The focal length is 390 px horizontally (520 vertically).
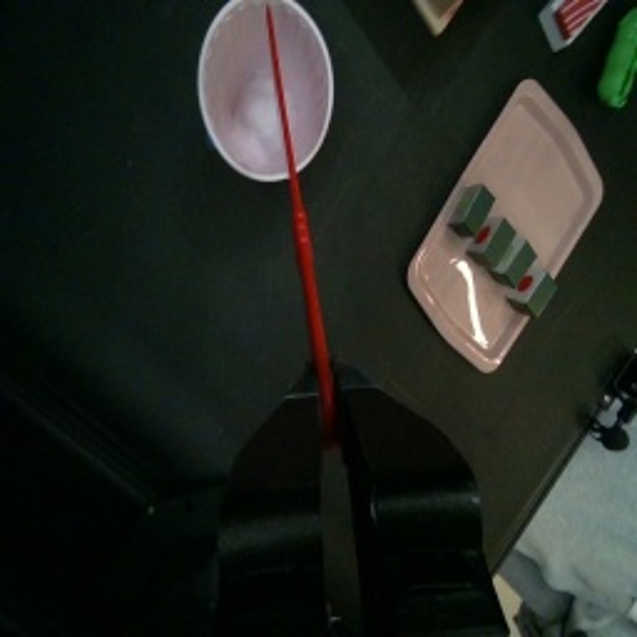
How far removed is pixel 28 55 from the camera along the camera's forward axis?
0.343 meters

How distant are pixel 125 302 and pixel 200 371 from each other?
9.0 centimetres

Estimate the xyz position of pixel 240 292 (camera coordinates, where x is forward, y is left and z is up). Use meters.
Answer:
(0.402, 0.082, 0.022)

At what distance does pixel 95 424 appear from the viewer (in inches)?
15.42

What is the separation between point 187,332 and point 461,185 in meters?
0.312

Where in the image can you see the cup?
(267, 88)

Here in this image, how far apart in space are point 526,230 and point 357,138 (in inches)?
8.40

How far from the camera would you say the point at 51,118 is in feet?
1.157

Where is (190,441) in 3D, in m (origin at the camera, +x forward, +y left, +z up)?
(0.418, 0.139, -0.097)

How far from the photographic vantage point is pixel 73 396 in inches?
15.26

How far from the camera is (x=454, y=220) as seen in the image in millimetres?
414

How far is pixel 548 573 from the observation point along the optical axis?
635mm

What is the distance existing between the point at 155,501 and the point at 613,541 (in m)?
0.689

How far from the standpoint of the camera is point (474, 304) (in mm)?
446

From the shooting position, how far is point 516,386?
1.541ft
